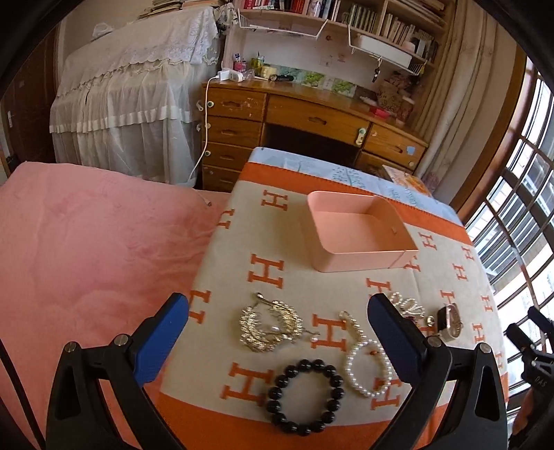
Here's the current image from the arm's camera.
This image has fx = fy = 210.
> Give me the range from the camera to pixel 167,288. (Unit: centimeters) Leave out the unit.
36.6
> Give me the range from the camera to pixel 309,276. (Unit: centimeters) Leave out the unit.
28.7
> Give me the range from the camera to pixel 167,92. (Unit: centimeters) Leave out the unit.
76.5
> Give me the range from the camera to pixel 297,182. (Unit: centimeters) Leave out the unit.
42.8
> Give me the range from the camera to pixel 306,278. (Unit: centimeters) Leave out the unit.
28.4
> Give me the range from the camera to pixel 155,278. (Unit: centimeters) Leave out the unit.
37.3
